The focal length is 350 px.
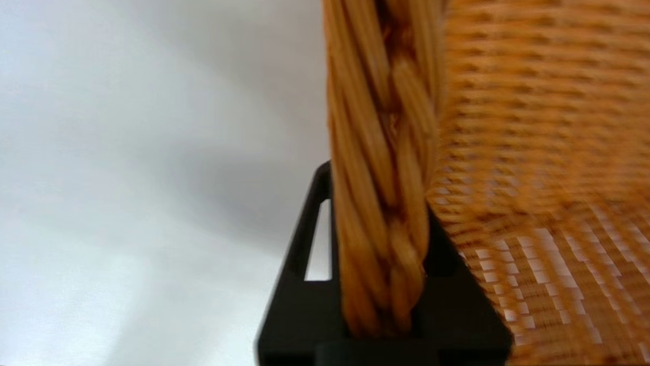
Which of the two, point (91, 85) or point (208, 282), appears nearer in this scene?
point (91, 85)

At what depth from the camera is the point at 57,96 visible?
0.142m

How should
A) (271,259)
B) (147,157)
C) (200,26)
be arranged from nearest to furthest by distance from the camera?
(200,26), (147,157), (271,259)

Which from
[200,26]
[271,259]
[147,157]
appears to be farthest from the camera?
[271,259]

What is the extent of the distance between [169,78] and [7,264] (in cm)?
13.4

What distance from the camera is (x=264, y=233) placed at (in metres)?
0.187

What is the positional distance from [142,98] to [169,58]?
0.021 metres

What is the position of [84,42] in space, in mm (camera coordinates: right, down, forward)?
(-90, -53, 133)

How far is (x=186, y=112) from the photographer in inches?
5.91

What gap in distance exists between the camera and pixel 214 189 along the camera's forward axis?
0.559 feet

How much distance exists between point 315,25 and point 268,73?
0.027 m

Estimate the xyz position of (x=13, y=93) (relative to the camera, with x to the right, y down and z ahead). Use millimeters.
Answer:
(-121, -35, 140)

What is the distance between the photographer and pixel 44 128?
14.8 cm

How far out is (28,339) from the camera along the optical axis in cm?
20.8

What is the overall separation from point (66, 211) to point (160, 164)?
5.3cm

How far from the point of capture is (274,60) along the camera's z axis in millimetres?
143

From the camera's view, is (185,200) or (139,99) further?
(185,200)

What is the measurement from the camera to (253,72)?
5.68 inches

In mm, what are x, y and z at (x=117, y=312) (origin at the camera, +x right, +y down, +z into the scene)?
(-121, 76, 205)

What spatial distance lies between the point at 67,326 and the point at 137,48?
0.566 ft

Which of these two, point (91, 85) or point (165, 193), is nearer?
point (91, 85)

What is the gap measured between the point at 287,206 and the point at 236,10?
0.300ft

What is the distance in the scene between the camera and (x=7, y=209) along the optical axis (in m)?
0.165
